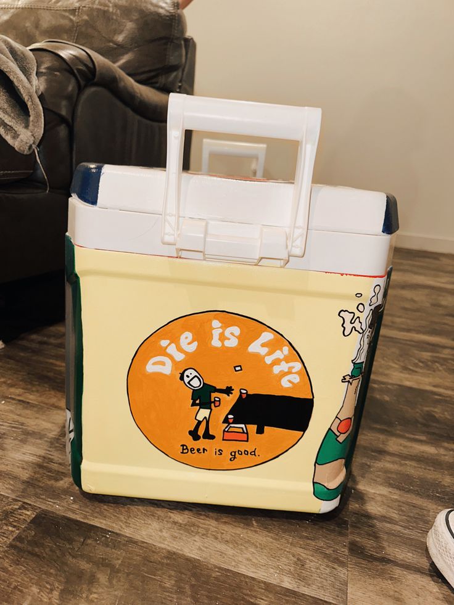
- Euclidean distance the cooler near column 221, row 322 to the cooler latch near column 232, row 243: 10.5 cm
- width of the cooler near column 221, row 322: 37.8 cm
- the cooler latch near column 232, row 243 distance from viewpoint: 77.0 cm
